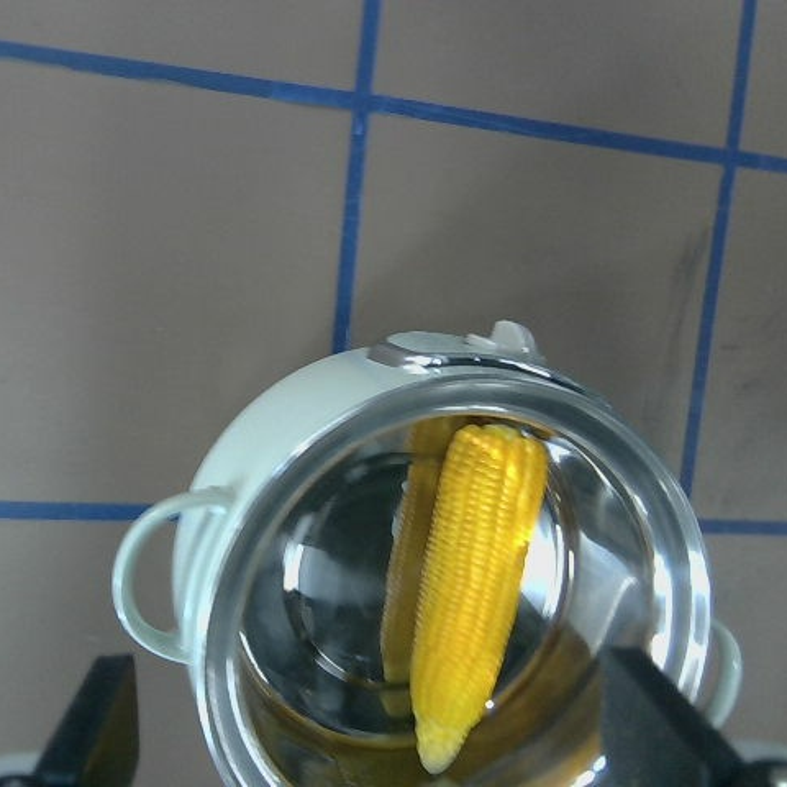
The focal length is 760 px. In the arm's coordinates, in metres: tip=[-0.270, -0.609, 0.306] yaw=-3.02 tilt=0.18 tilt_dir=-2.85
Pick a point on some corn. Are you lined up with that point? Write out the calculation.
Corn: at (492, 476)
Where the gripper would land: (270, 510)
Offset right in the image ≈ 0.109 m
Offset up in the image ≈ 0.005 m
Image right, in the arm's axes = (cos(yaw), sin(yaw)) = (cos(-3.02), sin(-3.02)) = (-0.993, -0.121)
Image up, in the arm's axes = (-sin(yaw), cos(yaw)) = (0.121, -0.993)
Move = offset right · image right + offset up · image up = 0.109 · (-0.993, -0.121) + 0.005 · (0.121, -0.993) = (-0.108, -0.018) m
New position = tip + move = (-0.270, -0.609) + (-0.108, -0.018) = (-0.378, -0.627) m
Distance to move = √((-0.108)² + (-0.018)²) = 0.109 m
Lined up (within 0.02 m)? 0.109 ≥ 0.02, so no
